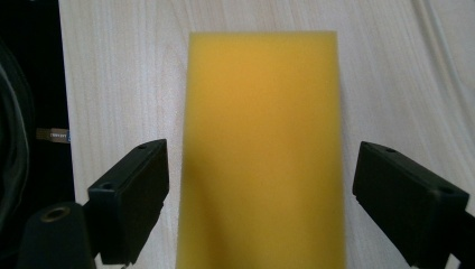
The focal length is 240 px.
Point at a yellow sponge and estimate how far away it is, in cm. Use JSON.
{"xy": [261, 205], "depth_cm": 10.2}
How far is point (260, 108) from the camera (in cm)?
10.8
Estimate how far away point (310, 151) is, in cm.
10.4
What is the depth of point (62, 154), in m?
0.244
